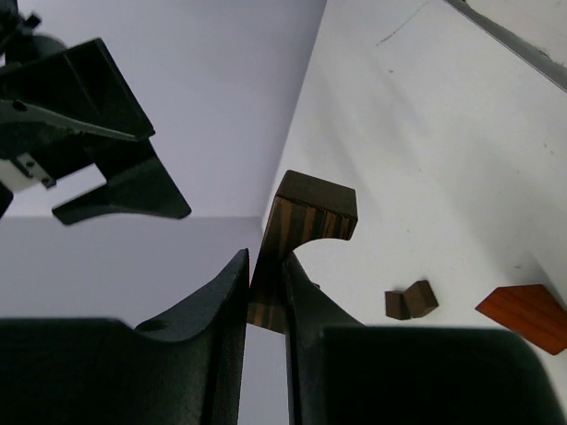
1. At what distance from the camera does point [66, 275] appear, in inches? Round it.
Around 31 inches.
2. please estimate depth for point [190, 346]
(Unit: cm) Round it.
Around 4 centimeters.
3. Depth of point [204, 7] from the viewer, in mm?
Around 628 millimeters.
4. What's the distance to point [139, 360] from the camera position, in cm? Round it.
Around 3 centimeters.
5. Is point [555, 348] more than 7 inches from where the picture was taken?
Yes.
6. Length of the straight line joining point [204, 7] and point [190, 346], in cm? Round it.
Around 71 centimeters.
